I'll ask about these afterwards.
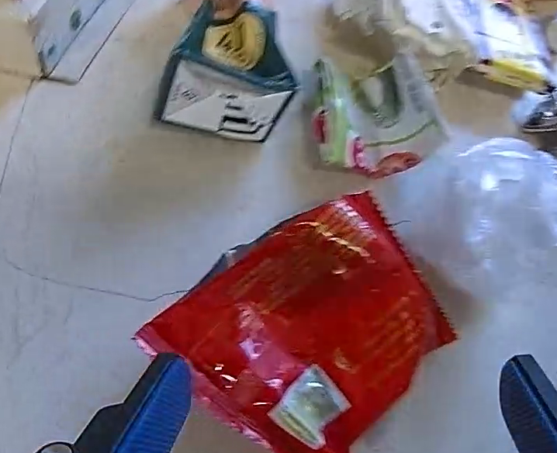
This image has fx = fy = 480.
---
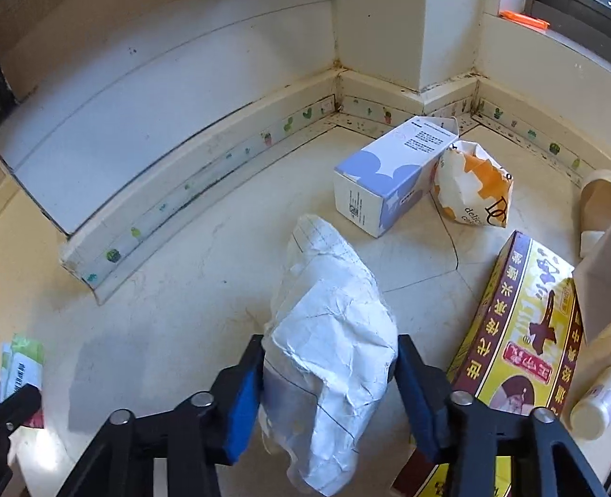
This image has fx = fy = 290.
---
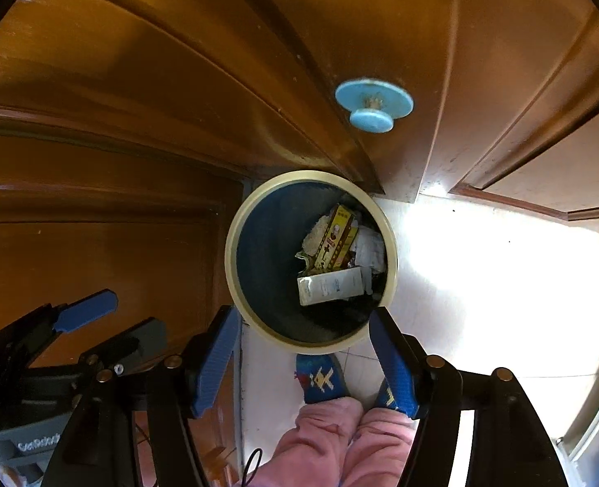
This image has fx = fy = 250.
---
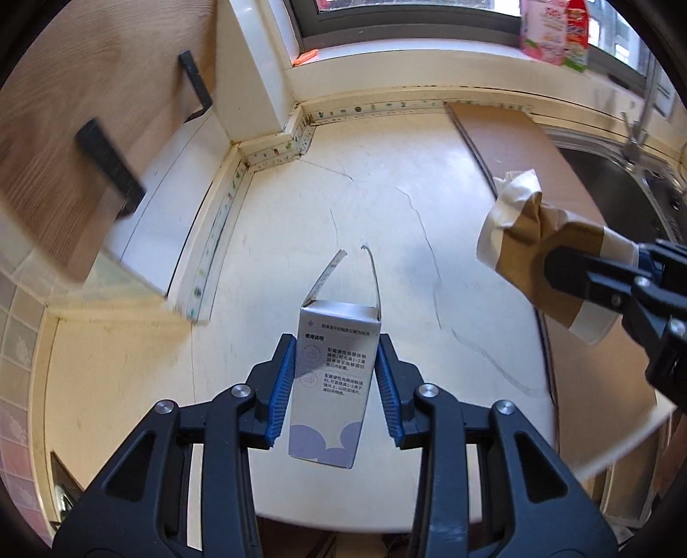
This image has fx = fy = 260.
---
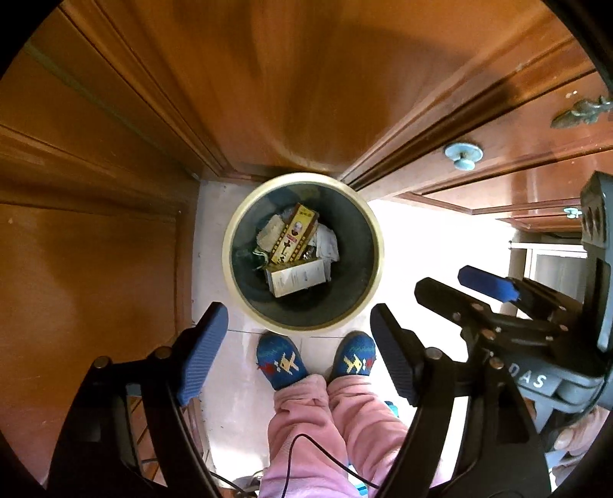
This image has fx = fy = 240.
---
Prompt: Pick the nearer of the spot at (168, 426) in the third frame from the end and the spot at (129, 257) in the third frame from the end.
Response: The spot at (168, 426) in the third frame from the end

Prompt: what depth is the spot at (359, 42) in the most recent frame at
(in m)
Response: Approx. 0.078 meters

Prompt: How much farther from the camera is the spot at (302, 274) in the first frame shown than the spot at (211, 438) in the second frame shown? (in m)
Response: 0.098 meters

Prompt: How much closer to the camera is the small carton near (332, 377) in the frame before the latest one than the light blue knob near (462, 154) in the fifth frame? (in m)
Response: 0.049 meters

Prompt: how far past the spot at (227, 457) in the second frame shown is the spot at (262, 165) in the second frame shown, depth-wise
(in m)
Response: Approx. 0.147 meters

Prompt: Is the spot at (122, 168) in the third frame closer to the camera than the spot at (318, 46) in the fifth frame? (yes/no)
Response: No

